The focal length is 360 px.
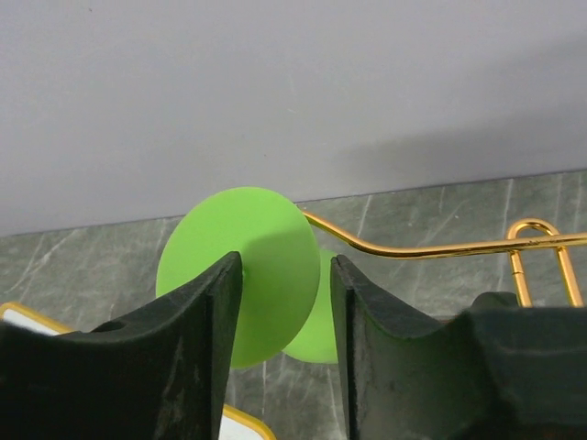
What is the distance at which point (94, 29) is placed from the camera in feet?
0.732

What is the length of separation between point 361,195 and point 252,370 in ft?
0.758

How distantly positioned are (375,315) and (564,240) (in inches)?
3.19

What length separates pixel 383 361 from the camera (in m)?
0.075

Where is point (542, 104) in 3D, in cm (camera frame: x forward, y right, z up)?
(28.4, 19.3, 9.0)

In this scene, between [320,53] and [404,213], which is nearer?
[320,53]

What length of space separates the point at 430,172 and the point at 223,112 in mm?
222

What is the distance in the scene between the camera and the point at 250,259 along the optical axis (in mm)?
150

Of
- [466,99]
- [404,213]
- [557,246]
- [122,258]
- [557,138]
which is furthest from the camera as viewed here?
[122,258]

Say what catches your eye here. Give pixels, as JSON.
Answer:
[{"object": "gold wire", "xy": [441, 247]}]

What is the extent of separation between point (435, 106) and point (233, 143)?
0.181m

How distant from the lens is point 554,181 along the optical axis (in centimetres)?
36.9

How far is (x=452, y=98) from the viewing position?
0.280 metres

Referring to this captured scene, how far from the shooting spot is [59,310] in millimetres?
496

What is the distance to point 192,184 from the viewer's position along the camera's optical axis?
1.367 feet

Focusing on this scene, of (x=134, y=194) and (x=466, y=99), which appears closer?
(x=466, y=99)

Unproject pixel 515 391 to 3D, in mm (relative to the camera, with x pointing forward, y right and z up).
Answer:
(37, 22, -18)

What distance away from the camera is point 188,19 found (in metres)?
0.216
